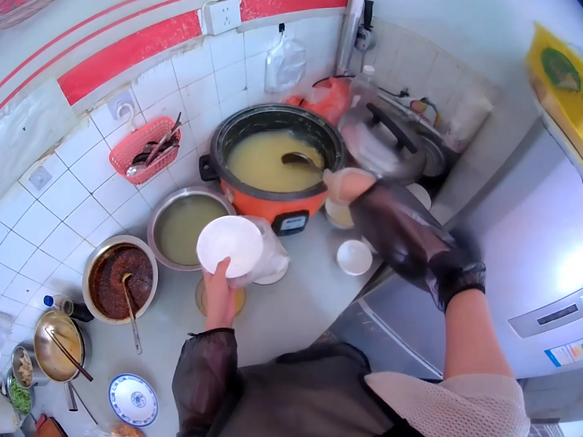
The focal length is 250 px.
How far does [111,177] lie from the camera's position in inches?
20.41

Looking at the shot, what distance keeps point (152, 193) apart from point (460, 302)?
779mm

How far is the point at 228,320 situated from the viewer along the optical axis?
41.9cm

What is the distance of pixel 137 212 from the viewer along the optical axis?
2.176 ft

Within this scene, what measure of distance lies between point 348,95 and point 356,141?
0.697 feet

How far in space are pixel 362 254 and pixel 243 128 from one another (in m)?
0.549

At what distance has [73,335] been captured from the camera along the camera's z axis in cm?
52.2

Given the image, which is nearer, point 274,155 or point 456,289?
point 456,289

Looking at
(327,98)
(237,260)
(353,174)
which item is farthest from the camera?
(327,98)

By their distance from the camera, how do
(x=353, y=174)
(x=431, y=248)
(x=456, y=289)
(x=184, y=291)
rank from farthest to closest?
1. (x=184, y=291)
2. (x=353, y=174)
3. (x=431, y=248)
4. (x=456, y=289)

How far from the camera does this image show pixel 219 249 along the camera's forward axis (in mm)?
497

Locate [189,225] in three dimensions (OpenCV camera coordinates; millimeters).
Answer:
(-315, 20, 740)

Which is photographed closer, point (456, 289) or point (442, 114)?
point (456, 289)

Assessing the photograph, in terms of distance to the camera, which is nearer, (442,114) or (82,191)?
(82,191)

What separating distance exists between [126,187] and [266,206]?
1.305ft

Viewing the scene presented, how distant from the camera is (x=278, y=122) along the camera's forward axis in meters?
0.822

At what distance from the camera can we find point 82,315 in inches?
21.95

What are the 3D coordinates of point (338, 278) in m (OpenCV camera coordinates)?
(0.152, 0.190, 0.787)

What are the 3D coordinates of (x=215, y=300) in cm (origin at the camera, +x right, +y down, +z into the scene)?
(-13.1, 14.3, 40.8)

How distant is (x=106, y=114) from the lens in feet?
1.314

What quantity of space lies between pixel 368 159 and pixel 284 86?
1.209 feet

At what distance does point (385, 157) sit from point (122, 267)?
2.945 feet

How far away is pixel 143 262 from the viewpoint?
628 mm
